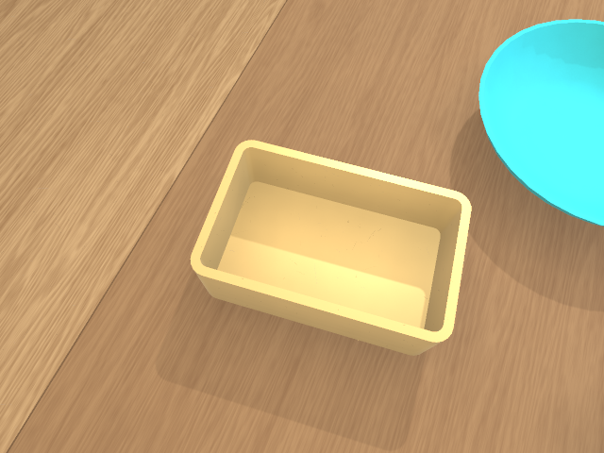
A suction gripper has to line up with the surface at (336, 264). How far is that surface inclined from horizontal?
0 deg
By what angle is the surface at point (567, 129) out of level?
0 deg
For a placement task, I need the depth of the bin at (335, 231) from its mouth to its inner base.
40 mm
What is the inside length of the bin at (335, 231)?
125 mm
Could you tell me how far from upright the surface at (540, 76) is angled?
54 deg
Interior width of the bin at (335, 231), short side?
75 mm
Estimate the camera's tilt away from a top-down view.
24 deg
